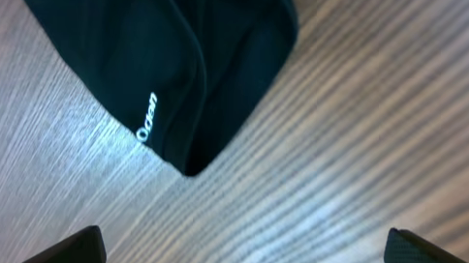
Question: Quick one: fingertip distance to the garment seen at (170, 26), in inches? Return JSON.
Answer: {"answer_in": 4.3}

